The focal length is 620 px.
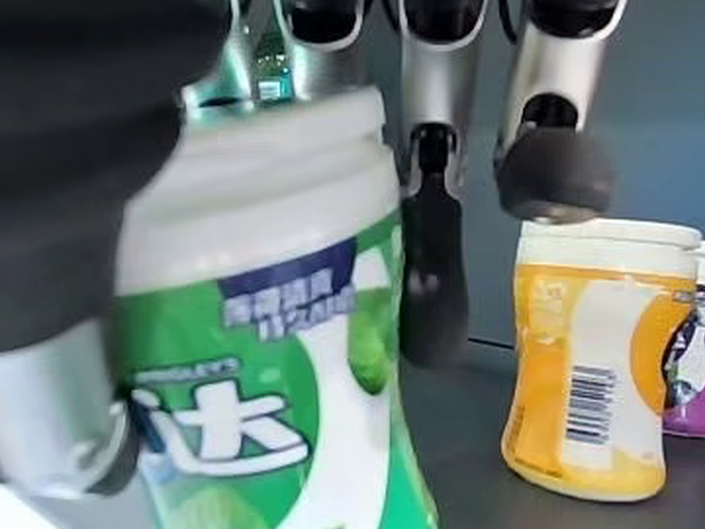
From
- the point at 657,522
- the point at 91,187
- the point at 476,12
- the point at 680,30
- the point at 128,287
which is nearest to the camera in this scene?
the point at 91,187

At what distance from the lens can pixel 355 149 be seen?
0.091m

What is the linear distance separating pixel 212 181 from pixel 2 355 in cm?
3.1

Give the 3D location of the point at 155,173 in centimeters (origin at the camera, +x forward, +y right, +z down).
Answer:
(6.7, -2.1, -0.9)

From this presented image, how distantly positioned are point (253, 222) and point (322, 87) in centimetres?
5.7

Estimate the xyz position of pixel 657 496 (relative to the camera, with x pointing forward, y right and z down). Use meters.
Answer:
(0.233, 0.118, 0.090)

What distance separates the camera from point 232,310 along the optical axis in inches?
3.39

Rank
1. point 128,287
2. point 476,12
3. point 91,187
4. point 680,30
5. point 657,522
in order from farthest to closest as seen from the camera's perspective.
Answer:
point 680,30 → point 657,522 → point 476,12 → point 128,287 → point 91,187

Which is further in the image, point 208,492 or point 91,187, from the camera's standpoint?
point 208,492

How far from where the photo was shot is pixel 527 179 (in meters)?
0.106

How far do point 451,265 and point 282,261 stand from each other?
2.13 inches

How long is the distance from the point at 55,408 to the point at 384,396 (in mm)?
51

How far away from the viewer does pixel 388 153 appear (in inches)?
3.82

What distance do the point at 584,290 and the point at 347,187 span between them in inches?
6.37

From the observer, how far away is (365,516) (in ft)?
0.351

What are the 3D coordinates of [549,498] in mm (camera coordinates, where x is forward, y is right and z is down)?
(228, 74, 88)

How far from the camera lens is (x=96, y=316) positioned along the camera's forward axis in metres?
0.076

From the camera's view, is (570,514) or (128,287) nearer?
(128,287)

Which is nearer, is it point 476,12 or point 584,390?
point 476,12

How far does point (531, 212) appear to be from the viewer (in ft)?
0.356

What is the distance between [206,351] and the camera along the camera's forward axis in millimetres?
88

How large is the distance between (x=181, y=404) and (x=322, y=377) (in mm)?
21

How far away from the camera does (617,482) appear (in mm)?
219
